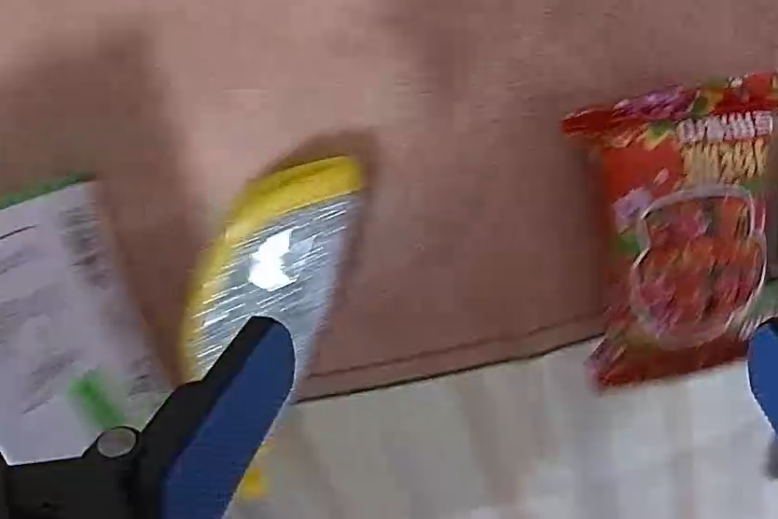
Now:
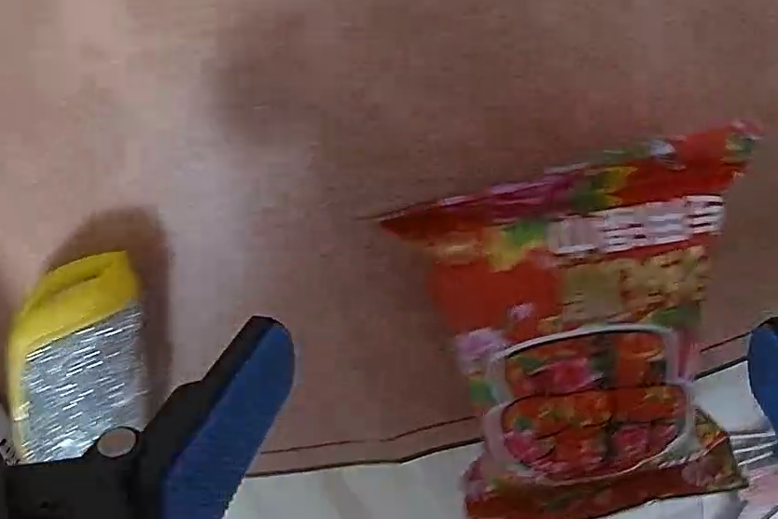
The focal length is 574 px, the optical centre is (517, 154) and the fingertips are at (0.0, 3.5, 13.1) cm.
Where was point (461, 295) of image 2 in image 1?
[621, 168]
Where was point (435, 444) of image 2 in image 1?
[564, 340]
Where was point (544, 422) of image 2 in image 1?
[669, 270]
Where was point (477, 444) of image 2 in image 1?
[598, 334]
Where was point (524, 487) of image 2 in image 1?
[647, 344]
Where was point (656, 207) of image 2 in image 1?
[735, 117]
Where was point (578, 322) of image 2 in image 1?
[695, 186]
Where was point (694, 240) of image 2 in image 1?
[759, 137]
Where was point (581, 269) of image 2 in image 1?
[696, 150]
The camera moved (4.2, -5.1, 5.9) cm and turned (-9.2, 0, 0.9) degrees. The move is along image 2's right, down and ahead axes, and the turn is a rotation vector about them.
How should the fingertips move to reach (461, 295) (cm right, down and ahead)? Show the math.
Match in image 1: (621, 168)
Lens distortion: small
Corrected for the turn = (621, 168) rotated by (9.2, 0, -0.9) degrees = (621, 74)
Parallax in y = 74 - 295 = -221 px
Pixels from centre = 74 - 154 = -80 px
Depth = (focal length · move down - pixels from centre · move ahead) / parallax = (574 · (-5.1) - (-80) · 5.9) / (-221) = (-2927.4 - (-472)) / (-221) = -2455.4 / (-221) = 11.1 cm
Right of the camera = (x - centre x) · depth / focal length = (461 - 517) · 11.1 / 574 = -1.1 cm
Down from the camera = (y - centre y) · depth / focal length = (295 - 154) · 11.1 / 574 = 2.7 cm
Offset = (right, down, depth) - fingertips = (-1.1, 2.7, 11.1) - (0.0, 3.5, 13.1) = (-1.1, -0.8, -2.0) cm
Between the fingers? maybe
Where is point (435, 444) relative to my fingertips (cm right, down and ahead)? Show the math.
Match in image 1: (564, 340)
Lens distortion: too large to triangulate
Depth ≈ 14.9 cm
Right of the camera ≈ -2.4 cm
Down from the camera ≈ 8.3 cm
Offset = (right, down, depth) - fingertips = (-2.4, 8.3, 14.9) - (0.0, 3.5, 13.1) = (-2.4, 4.8, 1.8) cm
Between the fingers? no
